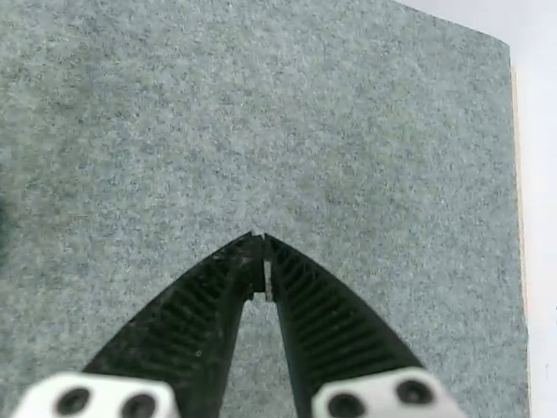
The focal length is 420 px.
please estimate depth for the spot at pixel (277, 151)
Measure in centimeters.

32.2 cm

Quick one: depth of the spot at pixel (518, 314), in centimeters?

39.4 cm

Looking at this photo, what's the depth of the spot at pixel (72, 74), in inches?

10.6 in

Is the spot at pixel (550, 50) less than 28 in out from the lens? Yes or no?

yes

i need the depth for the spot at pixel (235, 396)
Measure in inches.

11.2 in

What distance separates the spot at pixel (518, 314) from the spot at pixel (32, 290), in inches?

15.5 in

